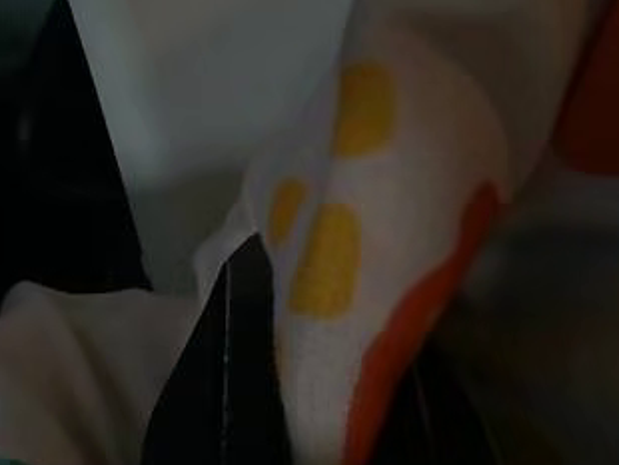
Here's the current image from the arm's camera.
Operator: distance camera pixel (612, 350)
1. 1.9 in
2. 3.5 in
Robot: 2
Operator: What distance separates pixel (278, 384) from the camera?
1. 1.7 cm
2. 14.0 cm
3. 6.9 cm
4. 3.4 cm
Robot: 3
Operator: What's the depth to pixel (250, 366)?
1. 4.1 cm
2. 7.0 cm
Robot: 2
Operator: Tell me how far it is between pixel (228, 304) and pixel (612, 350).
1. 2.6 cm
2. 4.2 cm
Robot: 2
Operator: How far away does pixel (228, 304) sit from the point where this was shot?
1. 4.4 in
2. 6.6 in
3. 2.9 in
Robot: 3
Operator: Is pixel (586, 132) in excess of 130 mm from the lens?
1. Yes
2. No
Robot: 2
